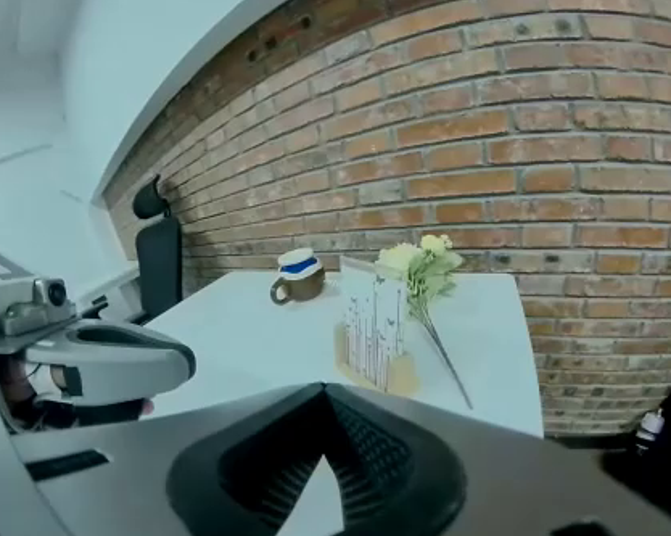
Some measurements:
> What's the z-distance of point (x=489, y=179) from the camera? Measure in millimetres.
431
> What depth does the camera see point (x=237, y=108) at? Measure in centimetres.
65.3
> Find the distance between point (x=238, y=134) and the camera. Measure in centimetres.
69.1
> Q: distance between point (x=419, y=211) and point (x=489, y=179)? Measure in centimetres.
16.7
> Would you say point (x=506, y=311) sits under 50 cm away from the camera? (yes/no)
Yes.
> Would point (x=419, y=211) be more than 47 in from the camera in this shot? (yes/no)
No.
